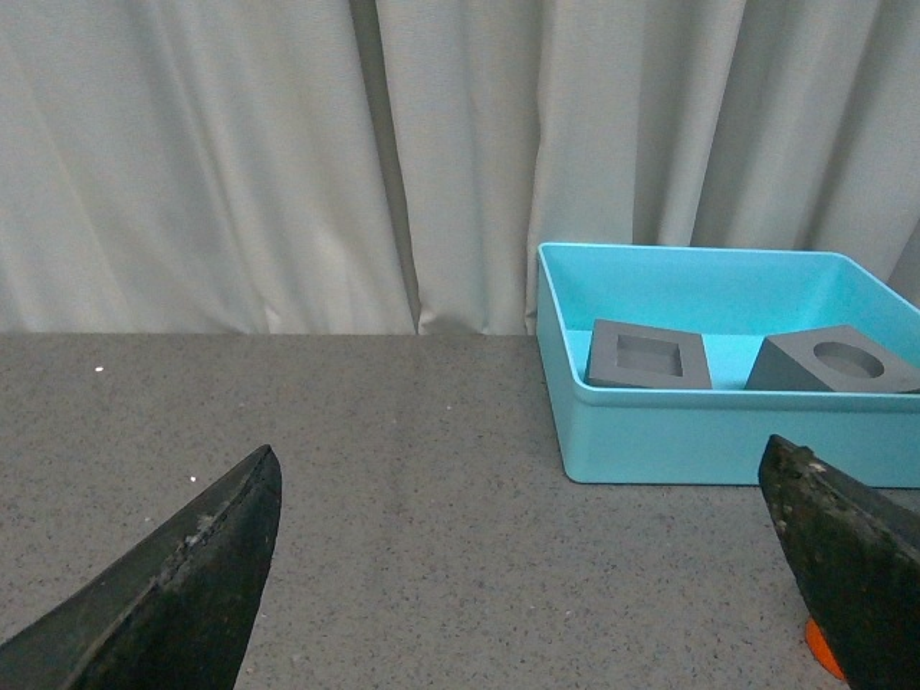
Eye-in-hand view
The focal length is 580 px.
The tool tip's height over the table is 10 inches.
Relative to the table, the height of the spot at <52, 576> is 0 inches.
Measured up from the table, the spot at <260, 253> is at 4 inches.
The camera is 13 inches above the table.
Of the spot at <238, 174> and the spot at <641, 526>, the spot at <238, 174> is higher.
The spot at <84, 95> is 10 inches above the table.
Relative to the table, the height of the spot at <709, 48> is 11 inches.
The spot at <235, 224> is 5 inches above the table.
